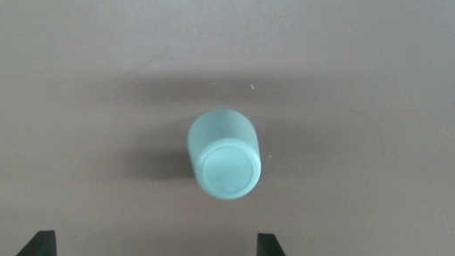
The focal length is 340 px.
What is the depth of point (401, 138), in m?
0.365
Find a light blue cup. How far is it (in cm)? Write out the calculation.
Position in the image: (224, 155)
Edge pixels: (191, 162), (258, 145)
Span in pixels = √((258 − 191)² + (162 − 145)²) = 69 px
Real span ≈ 6.2 cm
Distance from the camera = focal length × real span / span in pixels = 340 × 6.2 / 69 = 30.6 cm
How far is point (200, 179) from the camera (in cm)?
30.0
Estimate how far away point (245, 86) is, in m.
0.359
